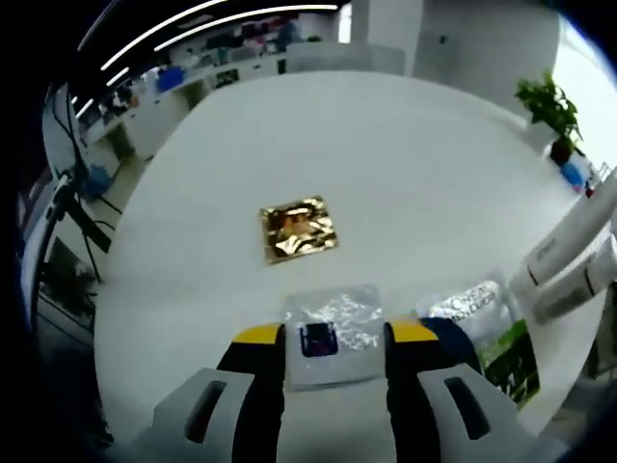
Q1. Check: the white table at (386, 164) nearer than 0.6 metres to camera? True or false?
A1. True.

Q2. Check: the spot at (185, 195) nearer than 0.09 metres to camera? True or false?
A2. False.

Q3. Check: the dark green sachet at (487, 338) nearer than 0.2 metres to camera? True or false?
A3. True.

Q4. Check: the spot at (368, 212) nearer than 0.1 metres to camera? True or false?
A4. False.

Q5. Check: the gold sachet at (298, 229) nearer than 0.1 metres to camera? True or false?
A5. False.

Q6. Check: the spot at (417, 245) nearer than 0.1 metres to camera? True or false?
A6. False.

